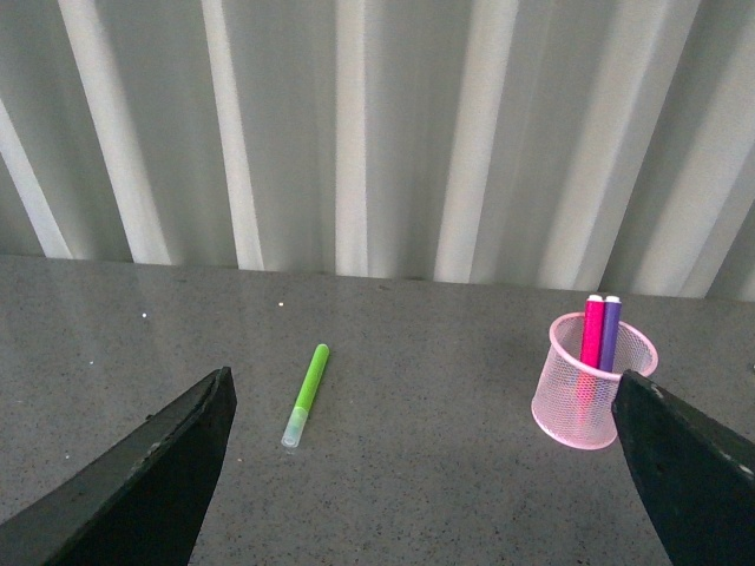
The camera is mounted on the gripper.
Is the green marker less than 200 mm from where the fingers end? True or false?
false

